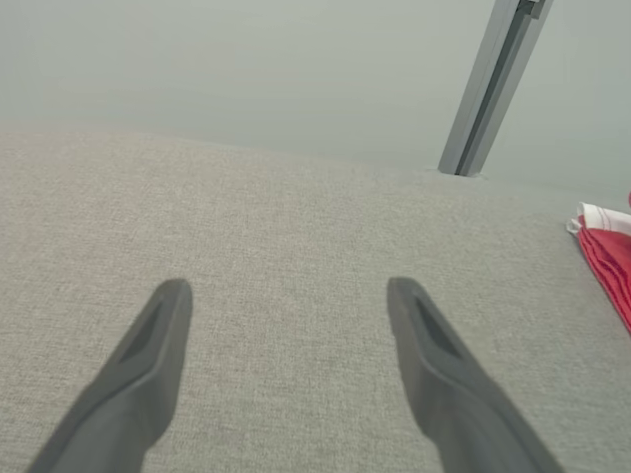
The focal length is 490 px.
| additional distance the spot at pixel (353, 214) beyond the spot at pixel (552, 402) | 121 millimetres |
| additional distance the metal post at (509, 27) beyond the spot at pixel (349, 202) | 316 millimetres |
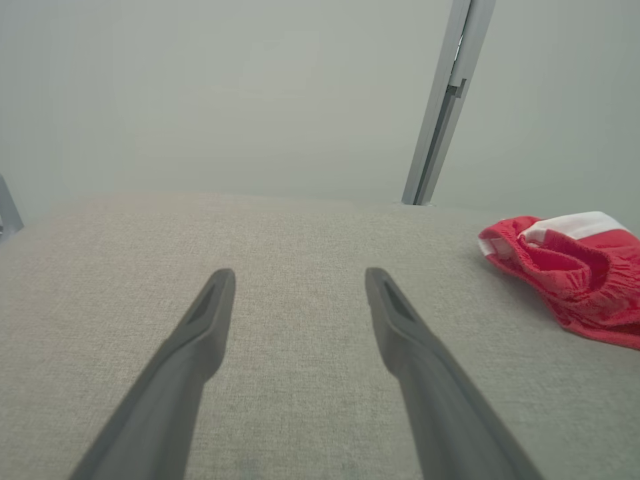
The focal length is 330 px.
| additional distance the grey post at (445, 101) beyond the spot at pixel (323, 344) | 467 millimetres |
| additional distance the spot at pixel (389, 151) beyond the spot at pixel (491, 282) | 431 millimetres |
